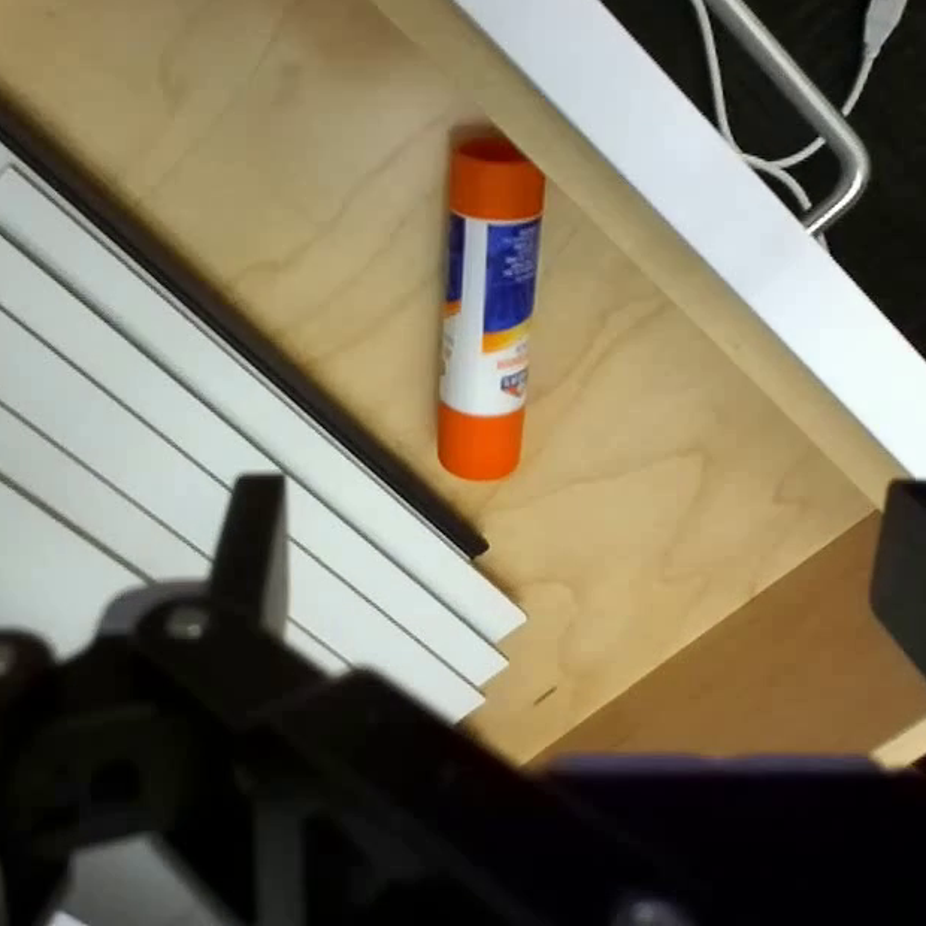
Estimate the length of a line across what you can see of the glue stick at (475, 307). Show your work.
Actual size ≈ 2.6 cm
Endpoints: (444, 306), (532, 310)
Size in pixels = √((532 − 444)² + (310 − 306)²) = 88 px
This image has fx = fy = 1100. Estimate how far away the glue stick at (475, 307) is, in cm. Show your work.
Depth = focal length × actual size ÷ size in pixels = 1100 × 2.6 ÷ 88 = 32.5 cm
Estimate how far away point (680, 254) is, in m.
0.241
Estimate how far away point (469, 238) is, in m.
0.309
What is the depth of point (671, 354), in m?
0.355
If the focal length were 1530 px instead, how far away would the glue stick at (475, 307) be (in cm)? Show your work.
Depth = focal length × actual size ÷ size in pixels = 1530 × 2.6 ÷ 88 = 45.2 cm
